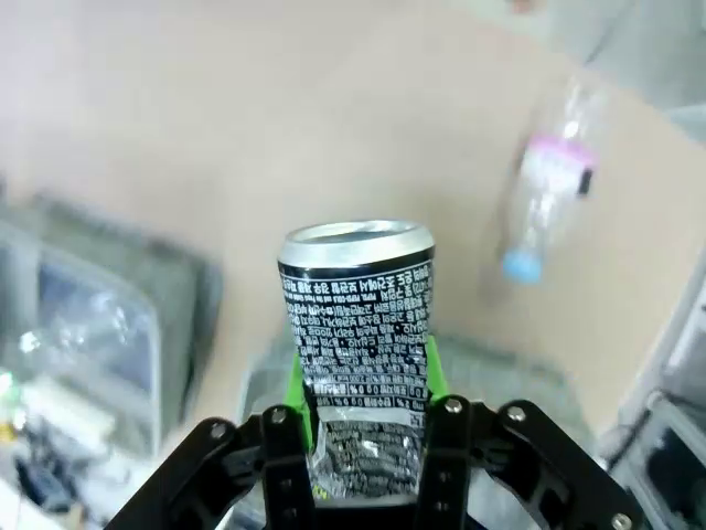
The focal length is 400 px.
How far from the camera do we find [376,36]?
0.294m

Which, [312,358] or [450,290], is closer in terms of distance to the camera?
[312,358]

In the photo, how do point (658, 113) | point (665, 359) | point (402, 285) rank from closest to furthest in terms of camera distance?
point (402, 285)
point (658, 113)
point (665, 359)

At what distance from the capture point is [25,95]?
1.141 feet

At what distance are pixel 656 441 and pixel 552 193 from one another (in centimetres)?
144.7

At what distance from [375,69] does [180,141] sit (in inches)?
7.45

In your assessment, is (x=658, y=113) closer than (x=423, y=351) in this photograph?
No

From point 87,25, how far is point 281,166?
11.76 inches

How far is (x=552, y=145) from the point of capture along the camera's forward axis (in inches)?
10.21

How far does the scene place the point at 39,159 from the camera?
1.202 ft

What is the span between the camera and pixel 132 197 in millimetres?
361

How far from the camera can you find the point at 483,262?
1.094ft

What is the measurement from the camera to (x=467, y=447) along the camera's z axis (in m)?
0.089

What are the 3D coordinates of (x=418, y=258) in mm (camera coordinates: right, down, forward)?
(19, -4, 115)

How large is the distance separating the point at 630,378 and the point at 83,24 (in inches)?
27.97

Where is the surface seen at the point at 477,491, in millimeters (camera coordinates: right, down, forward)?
(136, 240, 383)

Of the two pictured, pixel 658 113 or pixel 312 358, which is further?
pixel 658 113

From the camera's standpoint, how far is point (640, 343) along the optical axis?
331mm

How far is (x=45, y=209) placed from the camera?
1.161ft

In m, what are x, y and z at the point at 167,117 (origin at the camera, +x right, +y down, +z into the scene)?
(-0.176, -0.147, 0.335)

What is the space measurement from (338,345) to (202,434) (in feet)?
0.159

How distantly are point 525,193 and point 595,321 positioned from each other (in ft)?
0.480

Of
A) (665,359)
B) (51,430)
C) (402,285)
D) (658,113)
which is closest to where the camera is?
(402,285)
